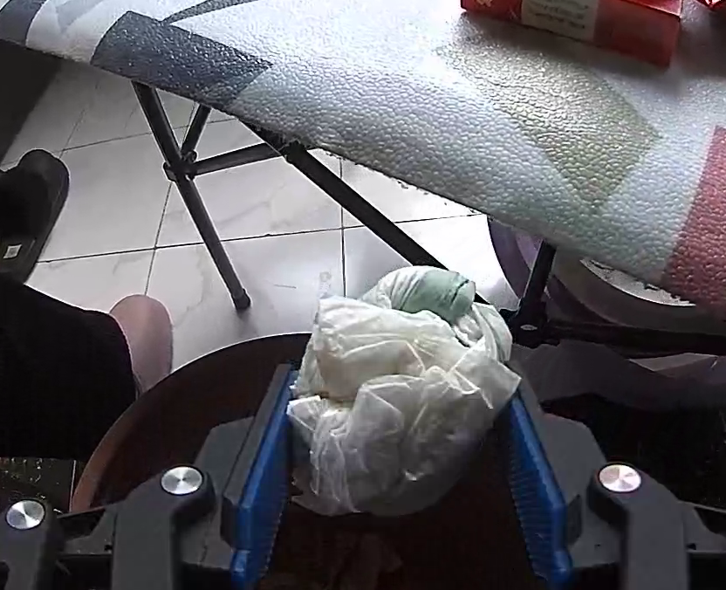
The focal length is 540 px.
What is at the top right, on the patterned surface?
It is a red box with a pale label.

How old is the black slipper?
Can't tell from the photo.

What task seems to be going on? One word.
Cleaning

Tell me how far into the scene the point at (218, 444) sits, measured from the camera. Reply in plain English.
9.6cm from the camera.

